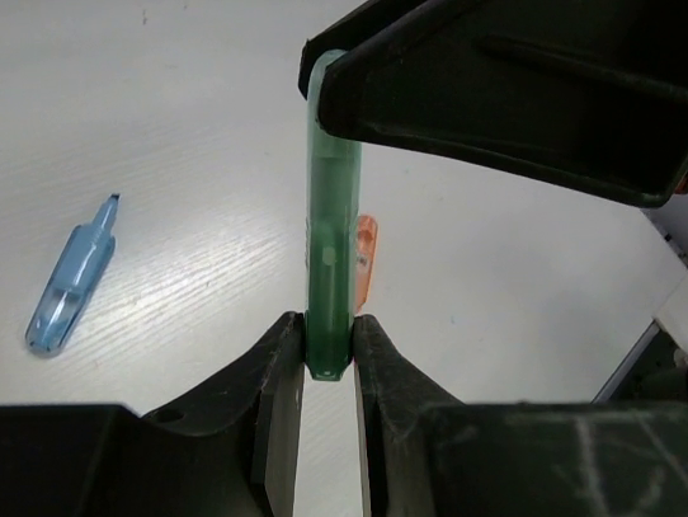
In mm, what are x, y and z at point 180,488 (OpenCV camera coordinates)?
(-14, 19, 41)

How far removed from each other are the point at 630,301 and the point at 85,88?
0.57 meters

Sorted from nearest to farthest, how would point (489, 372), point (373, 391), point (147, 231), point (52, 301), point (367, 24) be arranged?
point (373, 391) < point (367, 24) < point (52, 301) < point (147, 231) < point (489, 372)

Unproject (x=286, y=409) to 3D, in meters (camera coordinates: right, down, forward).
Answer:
(-0.009, 0.024, 0.077)

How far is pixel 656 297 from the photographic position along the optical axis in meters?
0.57

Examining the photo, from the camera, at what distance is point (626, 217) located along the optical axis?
0.60 metres

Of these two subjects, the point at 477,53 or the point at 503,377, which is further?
the point at 503,377

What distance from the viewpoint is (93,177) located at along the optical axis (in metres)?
0.35

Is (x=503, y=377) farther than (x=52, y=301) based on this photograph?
Yes

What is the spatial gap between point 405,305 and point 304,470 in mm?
327

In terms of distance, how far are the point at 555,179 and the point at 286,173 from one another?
332mm

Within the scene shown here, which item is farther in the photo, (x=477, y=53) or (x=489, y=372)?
(x=489, y=372)

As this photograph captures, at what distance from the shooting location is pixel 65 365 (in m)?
0.29

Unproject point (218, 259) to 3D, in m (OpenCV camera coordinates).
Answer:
(-0.091, 0.001, 0.363)

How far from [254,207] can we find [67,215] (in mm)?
130

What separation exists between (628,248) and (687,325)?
10.8 centimetres

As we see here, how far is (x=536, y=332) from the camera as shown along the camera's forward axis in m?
0.47

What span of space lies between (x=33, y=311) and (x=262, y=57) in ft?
0.97

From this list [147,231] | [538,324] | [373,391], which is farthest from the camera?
[538,324]

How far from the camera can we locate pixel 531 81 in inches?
3.94

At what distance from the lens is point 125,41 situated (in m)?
0.41

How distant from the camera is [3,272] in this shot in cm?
30.1

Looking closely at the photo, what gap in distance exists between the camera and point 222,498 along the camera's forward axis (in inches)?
2.08
